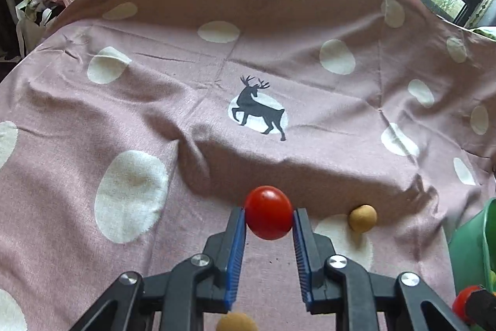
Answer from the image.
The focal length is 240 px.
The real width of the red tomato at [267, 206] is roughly 2.4 cm.
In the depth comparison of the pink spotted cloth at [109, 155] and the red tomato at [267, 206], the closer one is the red tomato.
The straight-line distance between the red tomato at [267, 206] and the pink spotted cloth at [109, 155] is 13.7 cm.
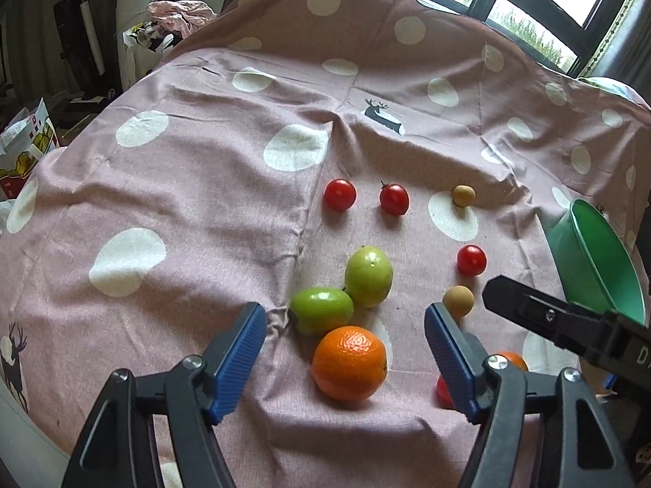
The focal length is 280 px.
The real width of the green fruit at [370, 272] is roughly 3.2 cm.
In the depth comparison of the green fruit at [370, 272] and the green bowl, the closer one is the green fruit.
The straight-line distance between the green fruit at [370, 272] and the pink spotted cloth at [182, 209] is 16.0 cm.
